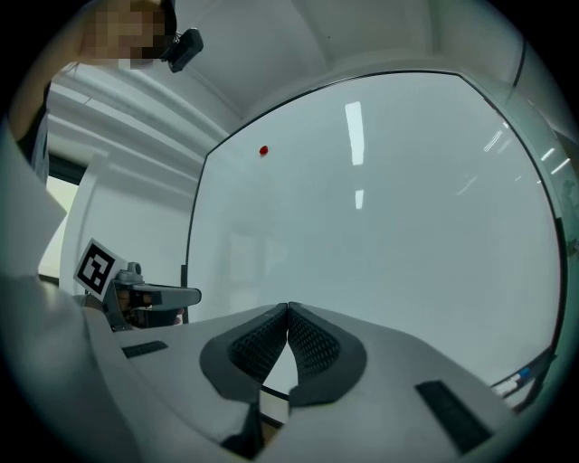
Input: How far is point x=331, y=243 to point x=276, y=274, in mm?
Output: They're about 126 mm apart.
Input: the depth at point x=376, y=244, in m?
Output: That's 0.196 m.
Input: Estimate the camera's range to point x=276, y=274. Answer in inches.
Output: 10.7 in, roughly.
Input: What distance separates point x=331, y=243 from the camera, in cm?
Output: Maybe 23.2 cm.
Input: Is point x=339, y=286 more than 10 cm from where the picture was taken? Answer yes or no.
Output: yes
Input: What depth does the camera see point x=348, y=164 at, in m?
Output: It's roughly 0.245 m from the lens.
